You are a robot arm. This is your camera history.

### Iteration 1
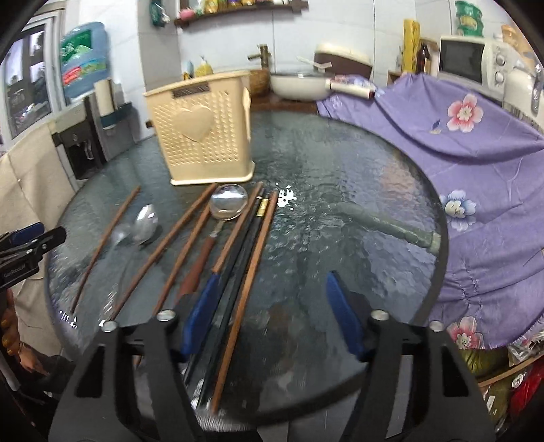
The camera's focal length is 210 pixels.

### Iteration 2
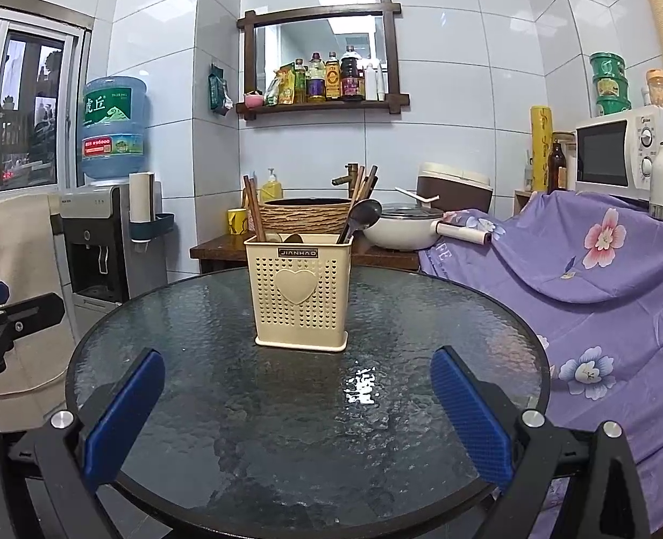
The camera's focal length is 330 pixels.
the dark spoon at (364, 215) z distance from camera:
45.3 centimeters
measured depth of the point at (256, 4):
124.3 centimeters
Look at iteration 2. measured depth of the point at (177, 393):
35.0 centimeters
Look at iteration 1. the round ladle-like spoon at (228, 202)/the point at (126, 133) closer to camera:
the round ladle-like spoon at (228, 202)
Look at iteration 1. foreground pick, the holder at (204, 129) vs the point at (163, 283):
the point at (163, 283)
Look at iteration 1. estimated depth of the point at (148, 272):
19.0 centimeters
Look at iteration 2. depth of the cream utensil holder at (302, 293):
44.6 centimeters
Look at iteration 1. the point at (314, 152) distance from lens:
38.2 centimeters
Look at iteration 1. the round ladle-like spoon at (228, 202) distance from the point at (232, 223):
2.5 centimeters
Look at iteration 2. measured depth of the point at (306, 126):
139.8 centimeters
